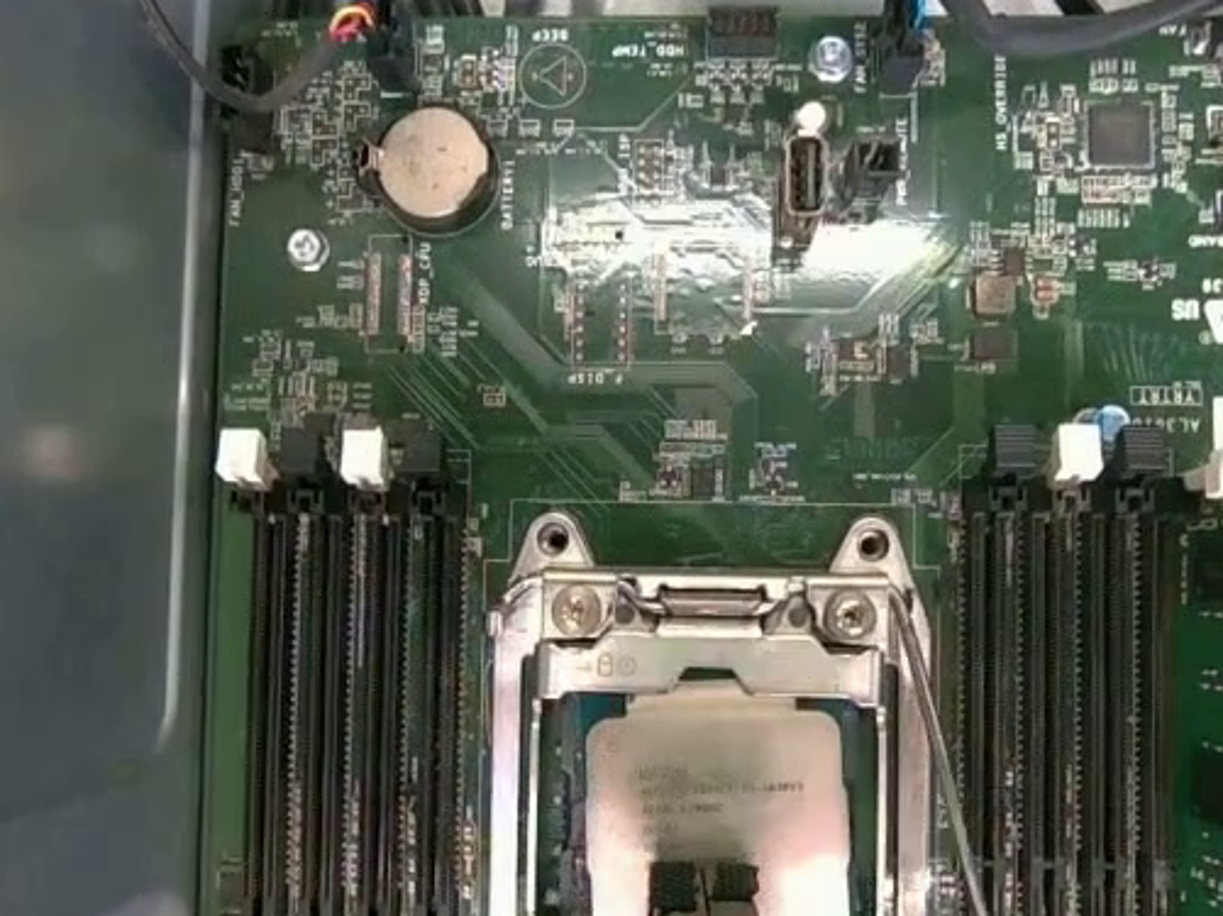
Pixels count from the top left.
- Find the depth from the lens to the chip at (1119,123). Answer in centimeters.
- approximately 17.2 cm
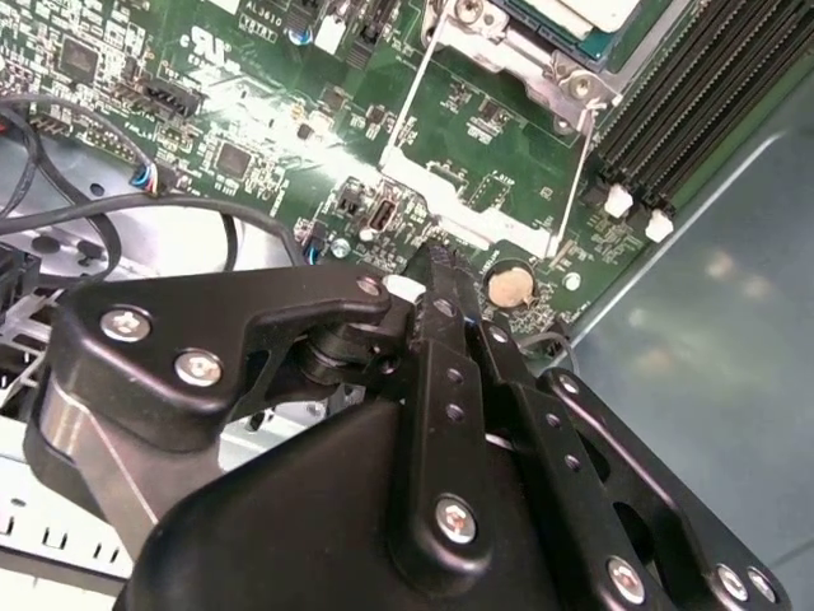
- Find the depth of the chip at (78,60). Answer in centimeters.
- approximately 17.1 cm
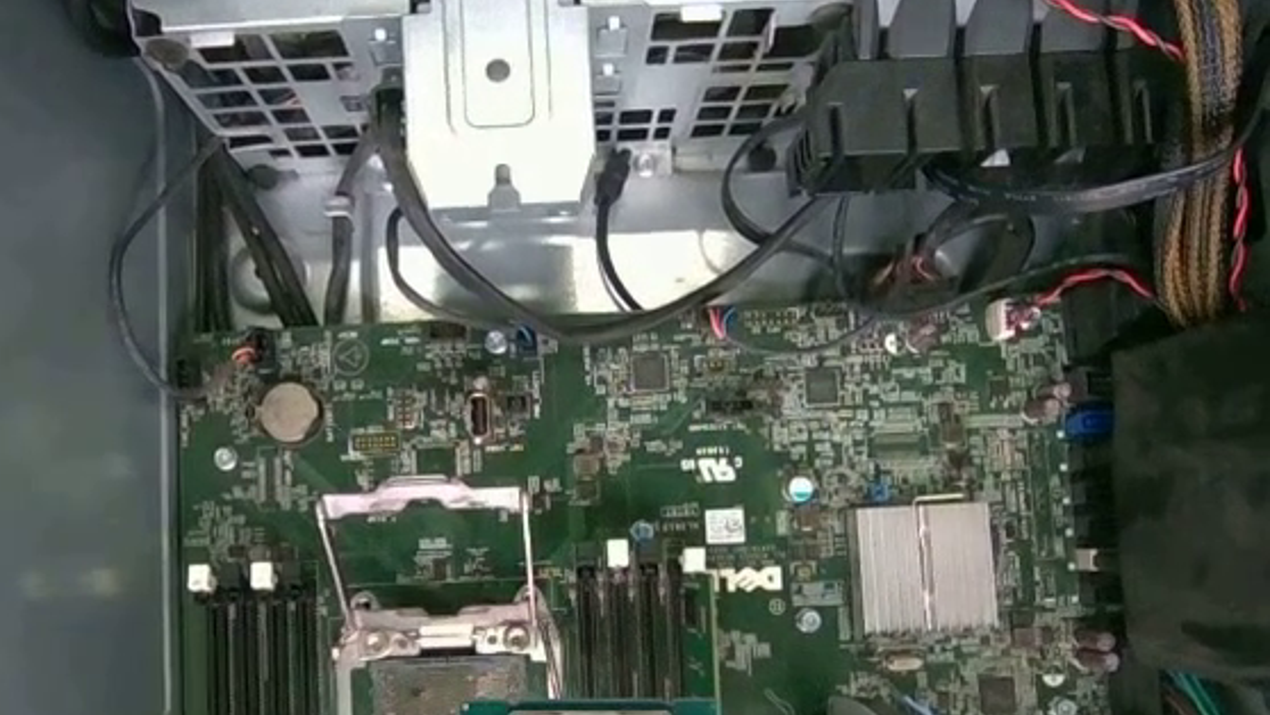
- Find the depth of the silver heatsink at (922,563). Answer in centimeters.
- approximately 29.2 cm
